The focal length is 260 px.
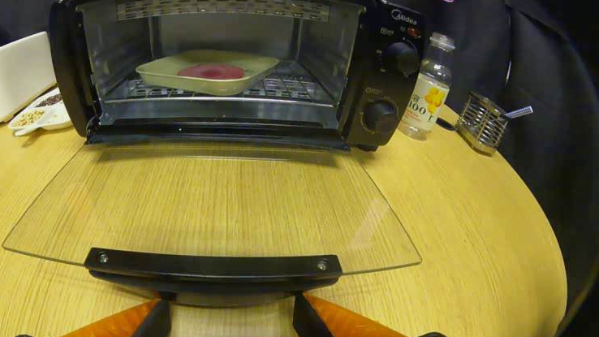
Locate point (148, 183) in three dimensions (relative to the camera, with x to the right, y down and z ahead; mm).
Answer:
(-134, 13, 203)

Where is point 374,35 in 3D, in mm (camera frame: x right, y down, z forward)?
(73, -130, 194)

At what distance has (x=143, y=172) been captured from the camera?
8.36 inches

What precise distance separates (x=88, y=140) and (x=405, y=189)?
0.339m

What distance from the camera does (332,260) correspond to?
12.9 cm

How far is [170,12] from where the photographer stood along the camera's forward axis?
0.228 meters

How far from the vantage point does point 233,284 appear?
0.116 metres

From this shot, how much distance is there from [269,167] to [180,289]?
16.4 centimetres

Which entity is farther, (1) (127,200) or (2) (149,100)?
(2) (149,100)

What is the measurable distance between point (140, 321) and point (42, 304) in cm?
9.7

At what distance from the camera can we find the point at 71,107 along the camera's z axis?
0.570 ft

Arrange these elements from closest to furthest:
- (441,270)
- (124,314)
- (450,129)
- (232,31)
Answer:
(124,314) → (441,270) → (232,31) → (450,129)

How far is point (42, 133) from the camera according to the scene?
0.231 meters

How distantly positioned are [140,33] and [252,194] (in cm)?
31.9

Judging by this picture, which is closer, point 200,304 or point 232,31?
point 200,304

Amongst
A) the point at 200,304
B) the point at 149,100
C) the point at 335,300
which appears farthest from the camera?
the point at 149,100

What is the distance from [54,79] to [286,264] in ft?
2.064

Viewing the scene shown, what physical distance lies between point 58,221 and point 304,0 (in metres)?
0.378

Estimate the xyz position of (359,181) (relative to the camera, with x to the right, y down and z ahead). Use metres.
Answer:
(0.062, 0.014, 0.261)

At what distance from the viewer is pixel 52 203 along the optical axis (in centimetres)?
15.5

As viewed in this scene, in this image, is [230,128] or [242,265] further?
[230,128]

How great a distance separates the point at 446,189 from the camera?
0.284 meters

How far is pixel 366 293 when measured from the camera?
16.1cm
